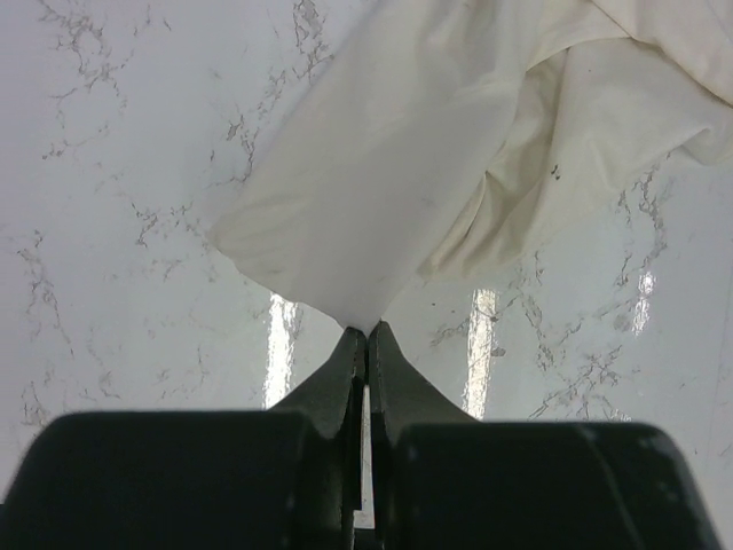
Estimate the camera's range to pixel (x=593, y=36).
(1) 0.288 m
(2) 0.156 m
1
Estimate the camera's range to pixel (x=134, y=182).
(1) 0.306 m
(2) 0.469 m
1
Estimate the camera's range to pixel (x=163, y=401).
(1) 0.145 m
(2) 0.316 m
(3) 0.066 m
2
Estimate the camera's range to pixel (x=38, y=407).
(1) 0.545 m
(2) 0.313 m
2
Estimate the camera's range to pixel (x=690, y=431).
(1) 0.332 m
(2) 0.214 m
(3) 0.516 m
1
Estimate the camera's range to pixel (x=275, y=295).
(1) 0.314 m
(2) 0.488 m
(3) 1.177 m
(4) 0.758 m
1
